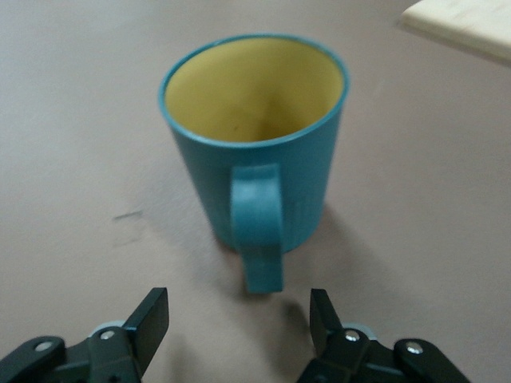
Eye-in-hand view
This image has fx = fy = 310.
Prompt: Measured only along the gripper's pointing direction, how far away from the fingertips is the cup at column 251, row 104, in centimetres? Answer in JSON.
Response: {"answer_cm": 3.6}

